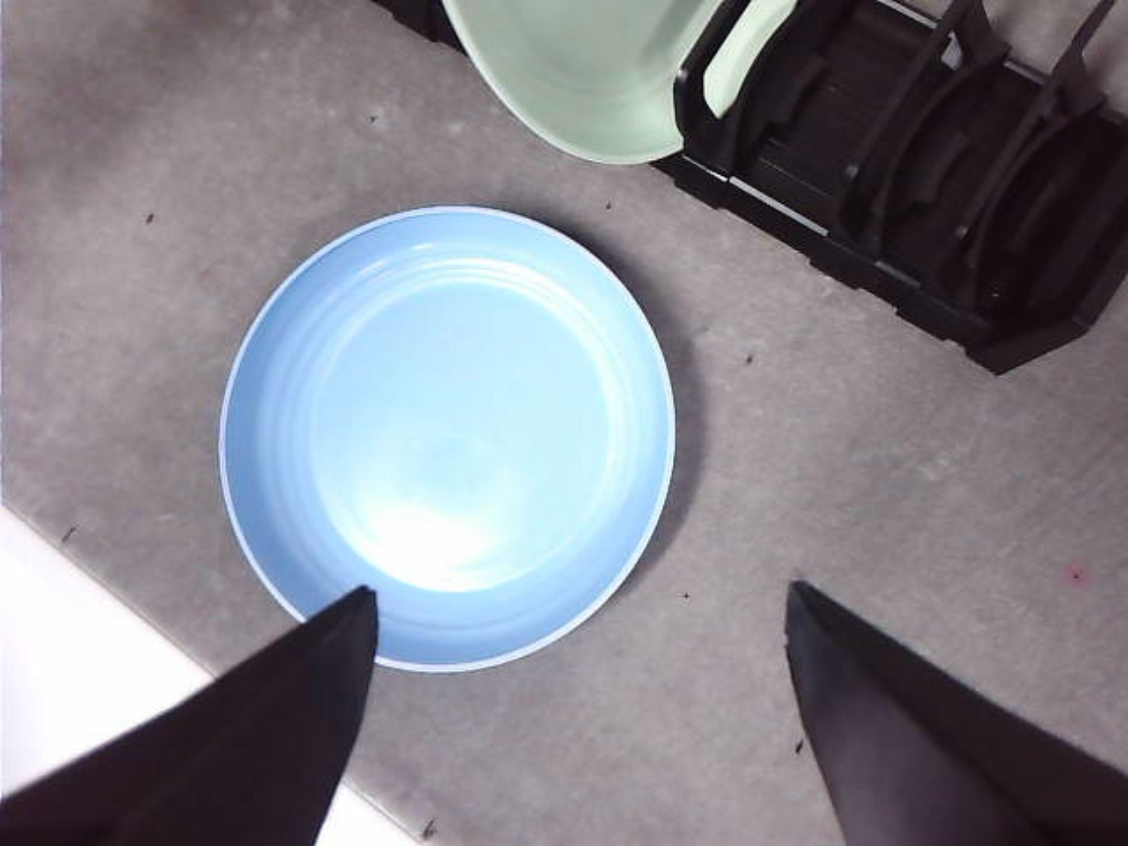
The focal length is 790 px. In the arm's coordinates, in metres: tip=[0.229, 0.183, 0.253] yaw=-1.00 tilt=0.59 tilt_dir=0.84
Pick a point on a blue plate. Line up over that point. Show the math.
Blue plate: pixel (452, 434)
Going straight down, the gripper lands at: (667, 588)
Offset right in the image ≈ -0.097 m
Offset up in the image ≈ 0.068 m
Image right, in the arm's axes = (cos(yaw), sin(yaw)) = (cos(-1.00), sin(-1.00)) = (0.540, -0.841)
Image up, in the arm's axes = (-sin(yaw), cos(yaw)) = (0.841, 0.540)
Move = offset right × image right + offset up × image up = -0.097 × (0.540, -0.841) + 0.068 × (0.841, 0.540) = (0.005, 0.118) m
Target = tip + move = (0.229, 0.183) + (0.005, 0.118) = (0.234, 0.301) m
Distance to move = √(0.005² + 0.118²) = 0.118 m
Lined up already (within 0.02 m)? 0.118 ≥ 0.02, so no
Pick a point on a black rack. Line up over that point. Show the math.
Black rack: pixel (915, 175)
Going straight down, the gripper lands at: (667, 588)
Offset right in the image ≈ 0.107 m
Offset up in the image ≈ 0.172 m
Image right, in the arm's axes = (cos(yaw), sin(yaw)) = (cos(-1.00), sin(-1.00)) = (0.540, -0.841)
Image up, in the arm's axes = (-sin(yaw), cos(yaw)) = (0.841, 0.540)
Move = offset right × image right + offset up × image up = 0.107 × (0.540, -0.841) + 0.172 × (0.841, 0.540) = (0.202, 0.003) m
Target = tip + move = (0.229, 0.183) + (0.202, 0.003) = (0.431, 0.186) m
Distance to move = √(0.202² + 0.003²) = 0.202 m
Lined up already (within 0.02 m)? 0.202 ≥ 0.02, so no
